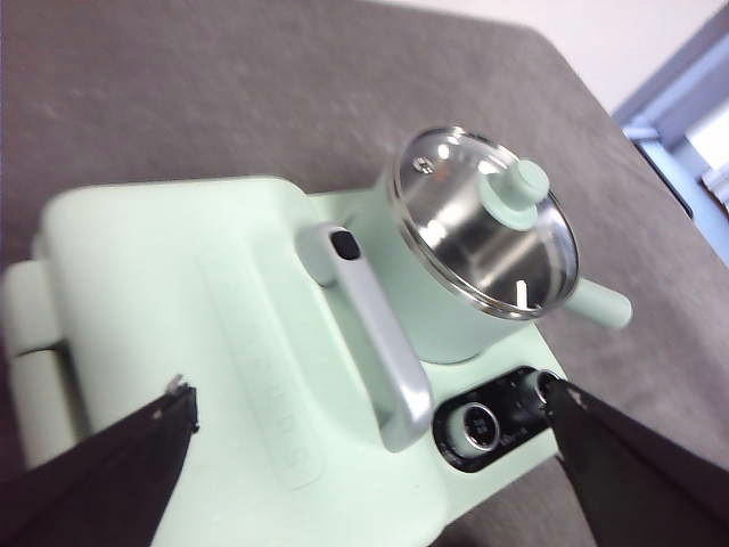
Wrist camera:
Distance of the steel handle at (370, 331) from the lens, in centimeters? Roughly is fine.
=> 29 centimeters
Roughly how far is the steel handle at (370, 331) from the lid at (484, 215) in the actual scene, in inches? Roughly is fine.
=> 4 inches
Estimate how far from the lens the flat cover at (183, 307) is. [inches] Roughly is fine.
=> 11 inches
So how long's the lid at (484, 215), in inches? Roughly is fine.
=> 6 inches
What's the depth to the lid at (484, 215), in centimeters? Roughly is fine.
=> 34 centimeters
